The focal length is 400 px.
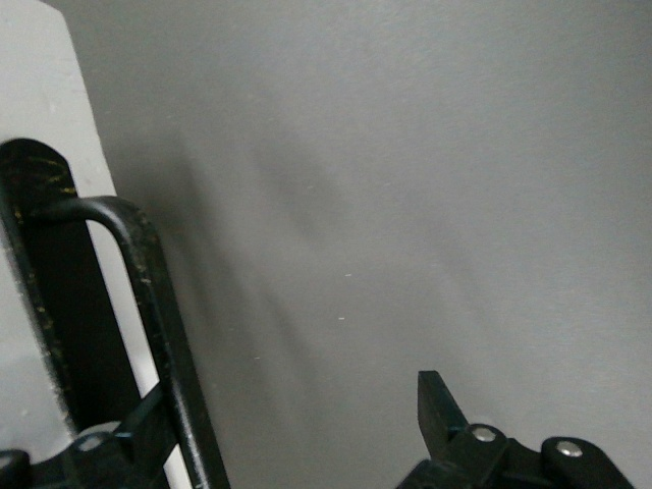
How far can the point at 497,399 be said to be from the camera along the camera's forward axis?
276 millimetres

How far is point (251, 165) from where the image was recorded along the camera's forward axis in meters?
0.27

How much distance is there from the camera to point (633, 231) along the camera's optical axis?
242 millimetres

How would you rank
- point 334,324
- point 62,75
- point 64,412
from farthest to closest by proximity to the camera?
1. point 334,324
2. point 62,75
3. point 64,412

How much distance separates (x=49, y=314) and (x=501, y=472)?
146mm

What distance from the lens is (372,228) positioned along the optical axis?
0.873 feet

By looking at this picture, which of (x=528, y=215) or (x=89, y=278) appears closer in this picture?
(x=89, y=278)

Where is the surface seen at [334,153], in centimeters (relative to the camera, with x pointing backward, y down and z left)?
(-26.0, -6.3, -0.4)

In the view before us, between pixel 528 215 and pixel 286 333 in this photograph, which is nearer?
pixel 528 215

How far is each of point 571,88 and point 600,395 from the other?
0.661ft

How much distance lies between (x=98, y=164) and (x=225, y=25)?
0.15 metres

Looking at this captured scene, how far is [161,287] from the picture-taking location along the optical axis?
0.420 ft

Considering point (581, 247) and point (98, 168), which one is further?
point (581, 247)

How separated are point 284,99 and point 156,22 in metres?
0.10

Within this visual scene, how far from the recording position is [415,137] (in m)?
0.25

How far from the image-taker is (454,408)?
12.1 centimetres

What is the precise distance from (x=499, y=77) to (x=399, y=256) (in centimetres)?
12.5

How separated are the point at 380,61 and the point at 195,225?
0.17 meters

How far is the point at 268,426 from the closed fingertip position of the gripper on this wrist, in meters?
0.17

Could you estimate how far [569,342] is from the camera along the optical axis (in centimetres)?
26.1

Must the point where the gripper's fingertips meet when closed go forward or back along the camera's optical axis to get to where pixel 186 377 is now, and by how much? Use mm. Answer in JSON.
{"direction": "back", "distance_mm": 32}

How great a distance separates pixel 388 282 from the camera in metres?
0.27

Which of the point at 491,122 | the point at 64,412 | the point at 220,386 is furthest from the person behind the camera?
the point at 220,386

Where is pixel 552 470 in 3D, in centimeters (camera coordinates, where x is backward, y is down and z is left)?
(-9.3, 5.2, -5.3)

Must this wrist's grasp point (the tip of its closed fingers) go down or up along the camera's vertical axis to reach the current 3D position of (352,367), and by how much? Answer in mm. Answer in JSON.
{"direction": "down", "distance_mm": 24}

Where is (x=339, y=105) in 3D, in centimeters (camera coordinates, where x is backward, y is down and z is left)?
(-25.4, -9.2, -0.7)

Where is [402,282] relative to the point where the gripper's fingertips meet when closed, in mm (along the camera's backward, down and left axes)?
(-106, -39, -61)
